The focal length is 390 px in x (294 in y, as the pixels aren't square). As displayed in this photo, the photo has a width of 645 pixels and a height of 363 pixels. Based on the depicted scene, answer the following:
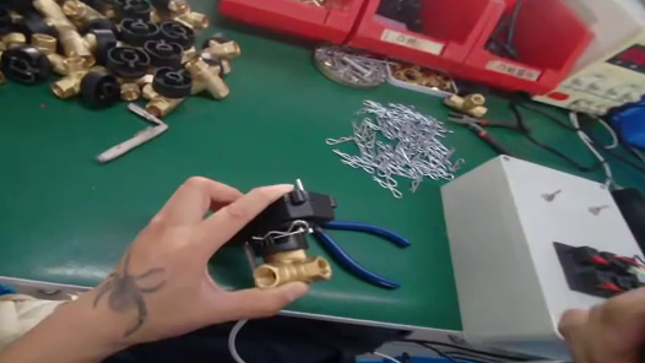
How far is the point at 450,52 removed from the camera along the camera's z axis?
547 mm

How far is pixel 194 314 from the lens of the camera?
0.612 ft

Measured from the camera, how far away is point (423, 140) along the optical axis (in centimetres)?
47.9

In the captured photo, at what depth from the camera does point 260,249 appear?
23.0cm

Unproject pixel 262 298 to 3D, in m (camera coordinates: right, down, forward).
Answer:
(-0.033, 0.084, 0.202)

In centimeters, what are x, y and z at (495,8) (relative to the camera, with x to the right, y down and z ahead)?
(19.6, -27.3, 53.8)

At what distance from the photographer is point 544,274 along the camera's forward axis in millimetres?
306

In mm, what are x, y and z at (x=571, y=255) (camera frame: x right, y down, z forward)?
(173, 73, 323)

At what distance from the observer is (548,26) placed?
0.645 meters

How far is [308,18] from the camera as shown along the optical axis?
18.28 inches

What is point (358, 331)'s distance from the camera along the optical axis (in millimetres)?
374

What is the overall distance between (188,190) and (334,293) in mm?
167

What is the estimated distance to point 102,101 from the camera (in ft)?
1.002
